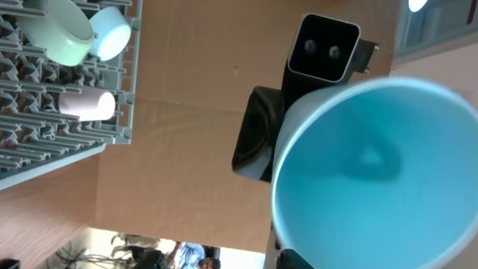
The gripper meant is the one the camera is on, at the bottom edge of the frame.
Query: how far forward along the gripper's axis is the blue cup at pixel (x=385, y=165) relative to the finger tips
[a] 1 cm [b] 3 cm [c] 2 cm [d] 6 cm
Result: [d] 6 cm
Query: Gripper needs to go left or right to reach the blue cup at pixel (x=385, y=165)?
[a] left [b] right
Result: [b] right
